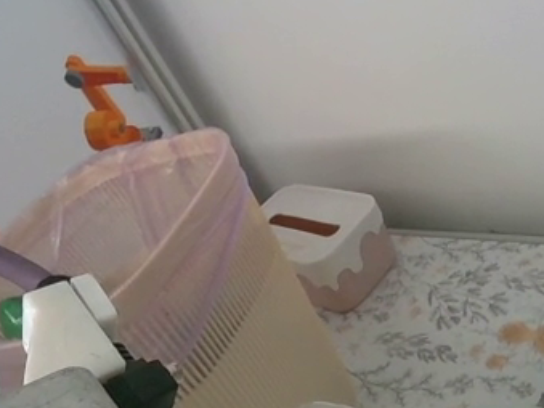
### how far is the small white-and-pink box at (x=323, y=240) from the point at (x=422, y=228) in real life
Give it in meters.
0.202 meters

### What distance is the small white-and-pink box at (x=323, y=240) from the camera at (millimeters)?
738 millimeters

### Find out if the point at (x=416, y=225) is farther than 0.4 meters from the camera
yes

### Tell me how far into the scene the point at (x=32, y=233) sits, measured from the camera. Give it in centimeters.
62.0 centimeters

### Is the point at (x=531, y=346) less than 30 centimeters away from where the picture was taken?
no

